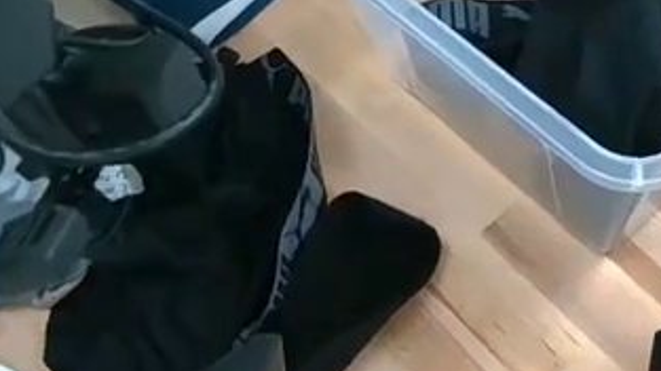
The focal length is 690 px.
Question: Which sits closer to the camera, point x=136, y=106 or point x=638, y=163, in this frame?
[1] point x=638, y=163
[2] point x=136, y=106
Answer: 1

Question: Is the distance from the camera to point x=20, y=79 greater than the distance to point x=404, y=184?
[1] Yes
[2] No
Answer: 2

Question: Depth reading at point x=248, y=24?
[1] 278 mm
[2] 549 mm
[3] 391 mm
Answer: 2

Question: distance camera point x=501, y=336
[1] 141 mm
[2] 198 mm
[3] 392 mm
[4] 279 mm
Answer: 3

